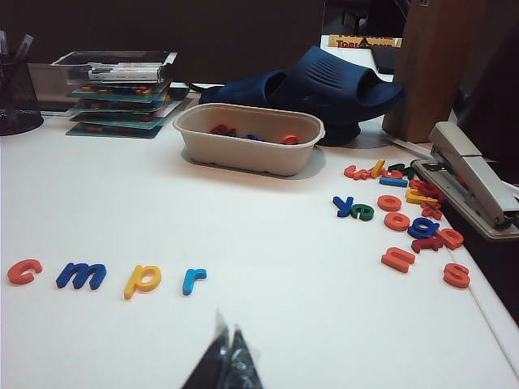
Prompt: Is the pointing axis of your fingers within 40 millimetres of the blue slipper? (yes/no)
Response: No

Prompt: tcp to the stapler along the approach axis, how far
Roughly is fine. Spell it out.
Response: Two hundred seventy-seven millimetres

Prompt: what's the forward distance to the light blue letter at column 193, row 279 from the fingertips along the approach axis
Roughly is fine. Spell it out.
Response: One hundred fifty-two millimetres

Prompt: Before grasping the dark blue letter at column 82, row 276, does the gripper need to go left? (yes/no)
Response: Yes

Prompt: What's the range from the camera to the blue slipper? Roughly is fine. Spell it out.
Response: Four hundred ninety-four millimetres

